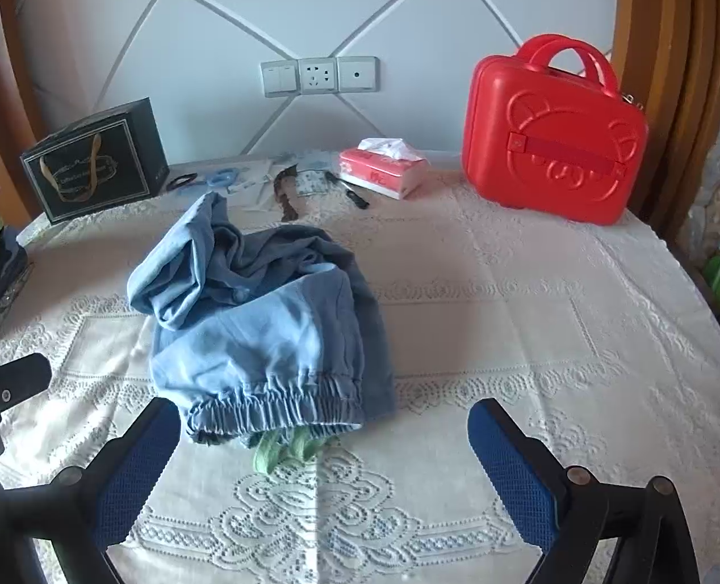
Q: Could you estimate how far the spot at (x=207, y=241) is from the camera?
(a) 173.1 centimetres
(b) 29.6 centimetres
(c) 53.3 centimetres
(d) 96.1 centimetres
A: (b)
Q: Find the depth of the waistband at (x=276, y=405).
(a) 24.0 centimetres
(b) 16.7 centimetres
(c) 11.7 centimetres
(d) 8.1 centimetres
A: (a)
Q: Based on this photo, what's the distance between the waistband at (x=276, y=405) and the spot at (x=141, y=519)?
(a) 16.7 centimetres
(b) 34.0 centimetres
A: (a)
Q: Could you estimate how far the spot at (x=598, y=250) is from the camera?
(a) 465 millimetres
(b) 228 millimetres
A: (a)
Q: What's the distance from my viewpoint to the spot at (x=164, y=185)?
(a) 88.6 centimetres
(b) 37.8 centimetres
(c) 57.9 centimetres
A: (c)
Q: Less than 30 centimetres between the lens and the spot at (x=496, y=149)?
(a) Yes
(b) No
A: (b)
